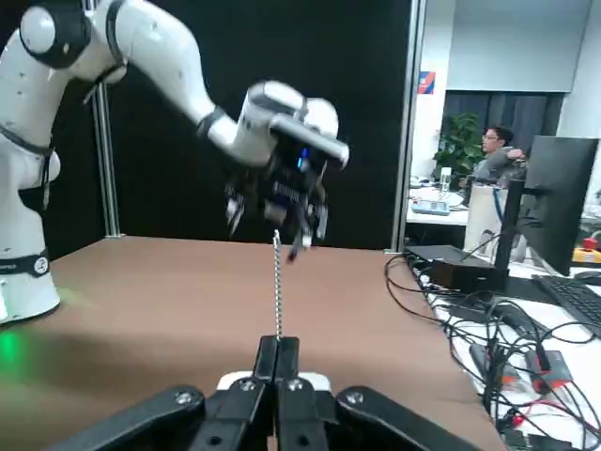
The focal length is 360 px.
which of the surface at (x=465, y=346) and the surface at (x=341, y=236) does the camera see from farther away
Return JSON.
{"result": "surface at (x=341, y=236)"}
What's the camera depth reading for the surface at (x=355, y=122)? In meters, please. Return JSON.
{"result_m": 1.34}
Need depth of the surface at (x=382, y=207) from the camera. In meters, please. Return JSON.
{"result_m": 1.41}
From the camera, how far is the surface at (x=482, y=254)? In meters, please. Return JSON.
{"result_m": 1.42}
How far from the camera would you say the surface at (x=379, y=237) is? In meters, please. Return JSON.
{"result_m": 1.44}
the depth at the surface at (x=348, y=378)? In meters, please. Return JSON.
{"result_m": 0.68}
